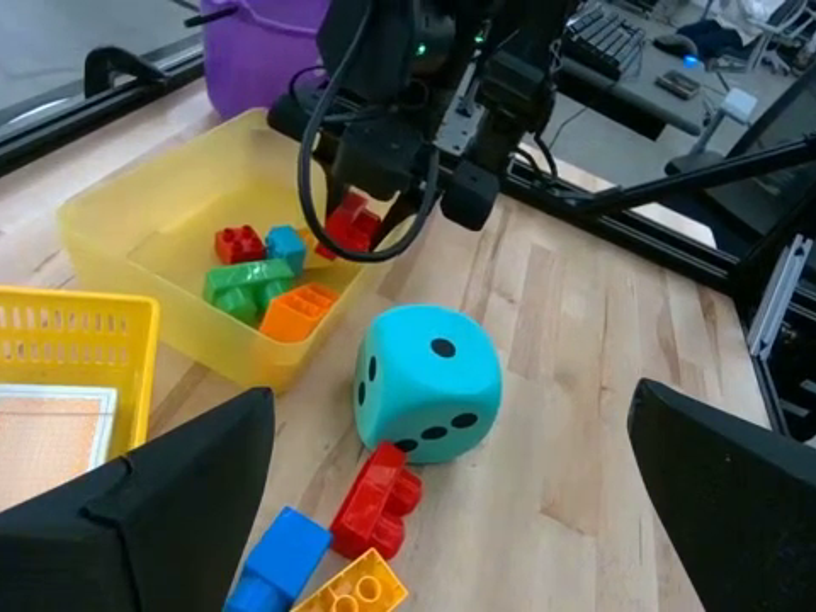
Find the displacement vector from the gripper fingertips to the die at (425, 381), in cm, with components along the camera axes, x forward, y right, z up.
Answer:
(21.8, 0.4, -2.3)
